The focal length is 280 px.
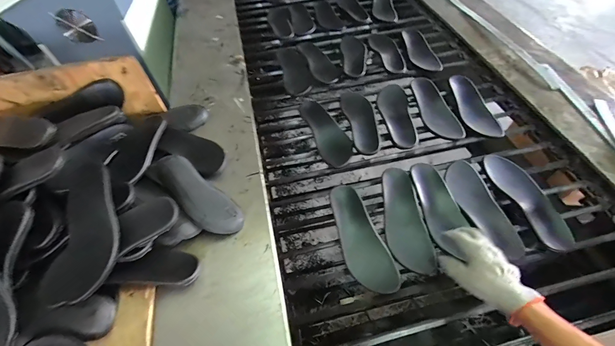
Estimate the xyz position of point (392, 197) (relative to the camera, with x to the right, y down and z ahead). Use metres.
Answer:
(0.197, 0.058, 0.655)

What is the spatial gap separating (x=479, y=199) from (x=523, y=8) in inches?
71.06

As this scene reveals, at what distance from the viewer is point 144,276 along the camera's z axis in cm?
52.8

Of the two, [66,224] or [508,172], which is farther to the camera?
[508,172]

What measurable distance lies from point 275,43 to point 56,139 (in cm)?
77.8

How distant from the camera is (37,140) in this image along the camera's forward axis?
60.9 centimetres

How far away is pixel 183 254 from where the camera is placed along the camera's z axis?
0.565 m

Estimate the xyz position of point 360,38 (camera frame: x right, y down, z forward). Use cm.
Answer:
(19.8, -50.2, 106.1)

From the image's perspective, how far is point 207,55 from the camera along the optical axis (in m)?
1.000

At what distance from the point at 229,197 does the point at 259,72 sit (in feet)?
1.924

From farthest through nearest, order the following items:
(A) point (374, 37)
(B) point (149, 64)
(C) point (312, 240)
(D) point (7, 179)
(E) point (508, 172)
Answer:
(C) point (312, 240)
(B) point (149, 64)
(A) point (374, 37)
(E) point (508, 172)
(D) point (7, 179)

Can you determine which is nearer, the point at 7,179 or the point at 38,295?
the point at 38,295

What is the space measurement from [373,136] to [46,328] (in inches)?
30.63

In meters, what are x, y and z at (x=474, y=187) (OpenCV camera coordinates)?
(0.390, 0.035, 0.661)

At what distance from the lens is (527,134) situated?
78.8cm

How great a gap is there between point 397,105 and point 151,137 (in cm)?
68.3

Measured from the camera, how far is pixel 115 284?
0.515 m

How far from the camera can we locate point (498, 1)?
6.681 ft

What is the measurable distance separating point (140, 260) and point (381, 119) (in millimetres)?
684

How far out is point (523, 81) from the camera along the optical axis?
0.832 metres

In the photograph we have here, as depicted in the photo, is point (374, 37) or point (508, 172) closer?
point (508, 172)

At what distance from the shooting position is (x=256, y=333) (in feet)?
1.684

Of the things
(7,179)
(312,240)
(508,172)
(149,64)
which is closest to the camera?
(7,179)
